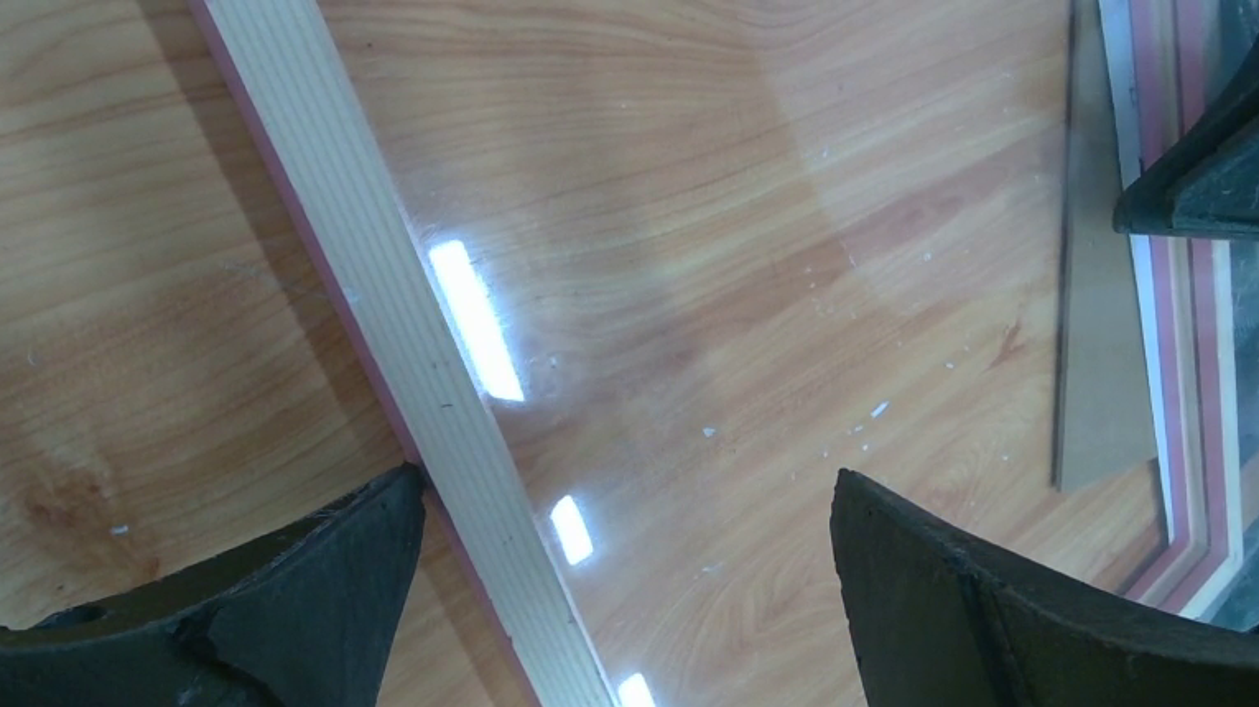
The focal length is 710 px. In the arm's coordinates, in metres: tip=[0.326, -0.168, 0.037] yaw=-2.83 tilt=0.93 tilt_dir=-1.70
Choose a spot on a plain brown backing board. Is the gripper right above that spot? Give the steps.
Plain brown backing board: pixel (1105, 443)
Where the gripper would land: (563, 462)
Error right in the picture ≈ 0.263 m
Error up in the picture ≈ -0.012 m (as if seen from straight overhead; perspective puts the point's pixel above the landing spot)
Picture right, in the arm's axes = (cos(yaw), sin(yaw)) = (cos(-2.83), sin(-2.83)) = (-0.952, -0.307)
Picture up, in the arm's axes = (-sin(yaw), cos(yaw)) = (0.307, -0.952)
Move = error right × picture right + error up × picture up = 0.263 × (-0.952, -0.307) + (-0.012) × (0.307, -0.952) = (-0.254, -0.069) m
New position = tip + move = (0.326, -0.168) + (-0.254, -0.069) = (0.072, -0.237) m
Distance to move = √((-0.254)² + (-0.069)²) = 0.263 m
Lined up (within 0.02 m)? 0.263 ≥ 0.02, so no
